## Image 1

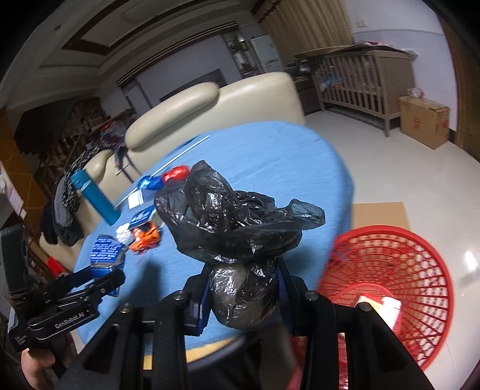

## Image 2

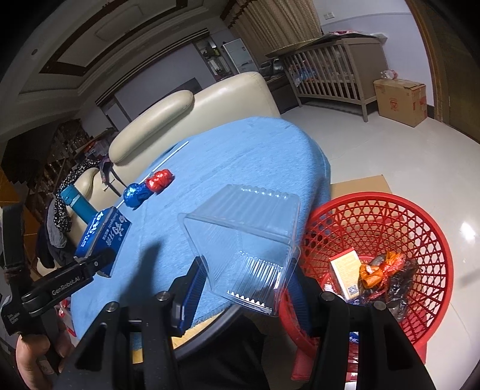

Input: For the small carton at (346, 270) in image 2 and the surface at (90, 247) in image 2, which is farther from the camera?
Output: Probably the small carton at (346, 270) in image 2.
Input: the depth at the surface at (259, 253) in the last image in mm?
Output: 154mm.
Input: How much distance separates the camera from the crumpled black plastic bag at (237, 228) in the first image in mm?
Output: It's about 89mm away.
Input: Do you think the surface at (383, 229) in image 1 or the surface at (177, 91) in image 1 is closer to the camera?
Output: I'd say the surface at (383, 229) in image 1.
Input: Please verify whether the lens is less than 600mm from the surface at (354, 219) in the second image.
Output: Yes.
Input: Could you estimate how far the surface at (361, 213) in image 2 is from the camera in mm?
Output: Looks like 252mm.
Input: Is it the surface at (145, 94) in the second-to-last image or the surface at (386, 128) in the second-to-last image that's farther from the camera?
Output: I'd go with the surface at (145, 94) in the second-to-last image.
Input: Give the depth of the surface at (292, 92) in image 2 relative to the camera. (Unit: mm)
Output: It's 2228mm away.
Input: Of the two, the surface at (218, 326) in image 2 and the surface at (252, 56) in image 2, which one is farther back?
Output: It's the surface at (252, 56) in image 2.
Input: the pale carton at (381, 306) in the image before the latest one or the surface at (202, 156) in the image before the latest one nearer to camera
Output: That would be the pale carton at (381, 306) in the image before the latest one.
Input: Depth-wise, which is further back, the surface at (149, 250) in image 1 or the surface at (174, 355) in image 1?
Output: The surface at (149, 250) in image 1 is further.
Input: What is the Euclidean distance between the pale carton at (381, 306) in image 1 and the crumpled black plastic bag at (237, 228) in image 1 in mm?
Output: Estimated: 322mm.
